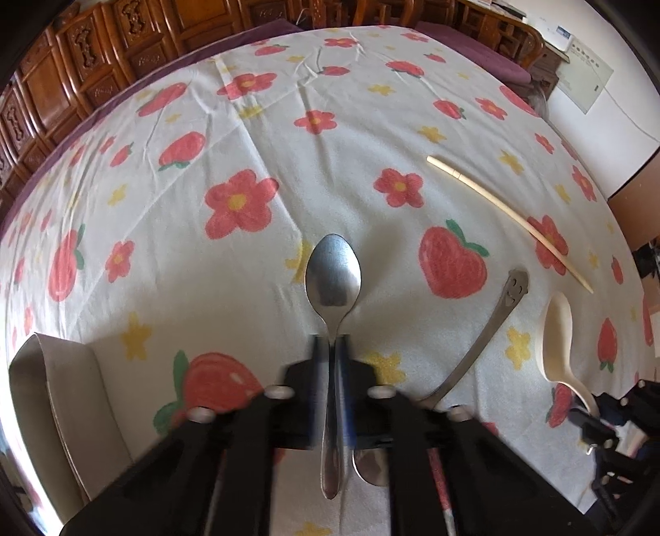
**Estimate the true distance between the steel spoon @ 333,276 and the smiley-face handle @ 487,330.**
Approximately 0.098 metres.

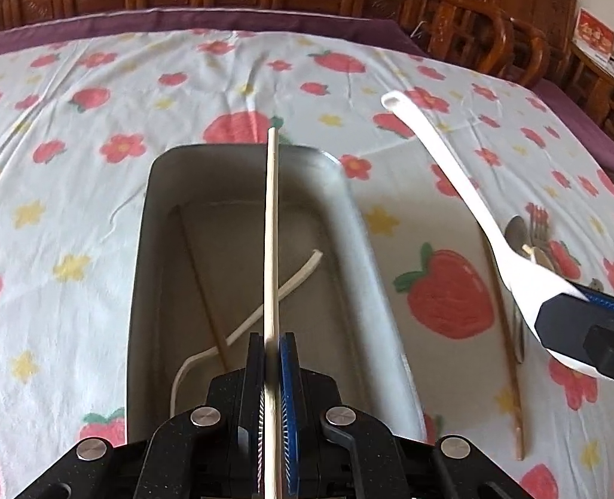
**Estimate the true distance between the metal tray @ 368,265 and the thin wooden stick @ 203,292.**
Approximately 0.101 metres.

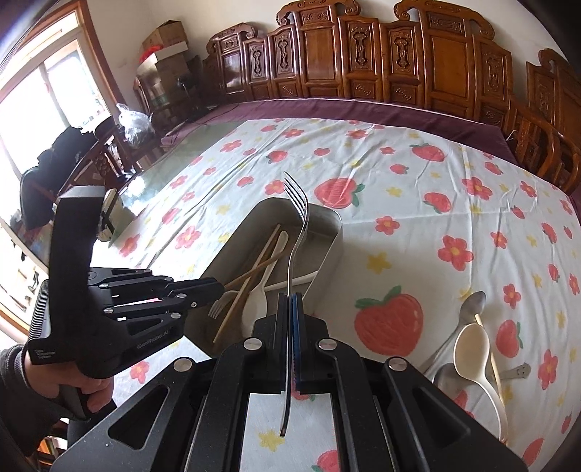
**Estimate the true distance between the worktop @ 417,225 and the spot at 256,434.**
Approximately 0.331 metres.

